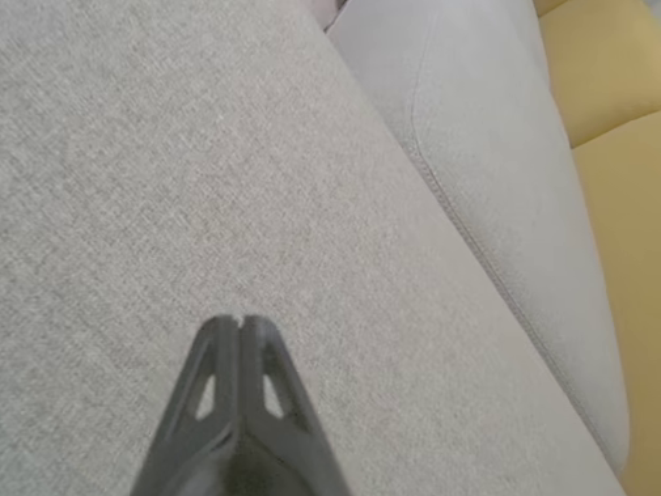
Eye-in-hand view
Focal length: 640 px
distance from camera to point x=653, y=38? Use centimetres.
approx. 201.9 centimetres
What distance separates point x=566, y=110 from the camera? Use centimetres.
approx. 186.9 centimetres
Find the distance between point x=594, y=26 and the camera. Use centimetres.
approx. 226.9 centimetres
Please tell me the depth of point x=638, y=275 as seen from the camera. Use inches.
approx. 47.1 inches
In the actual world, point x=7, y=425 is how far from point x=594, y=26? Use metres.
approx. 2.452 metres
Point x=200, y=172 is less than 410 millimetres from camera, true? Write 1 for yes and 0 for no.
1
